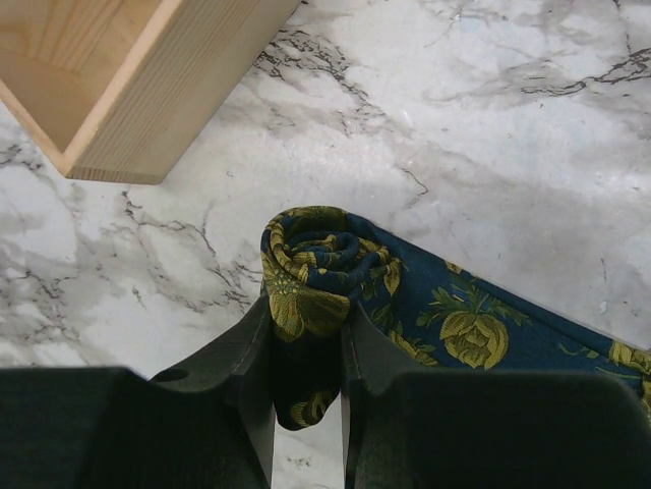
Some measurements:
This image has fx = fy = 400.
| depth reading for the wooden compartment box located at (154, 113) (meters) | 0.16 |
| larger camera distance pixel (499, 217) or the coil located at (323, 267) | pixel (499, 217) |
| pixel (267, 200) depth value (meters) | 0.19 |
| farthest of pixel (370, 16) and pixel (188, 141) | pixel (188, 141) |
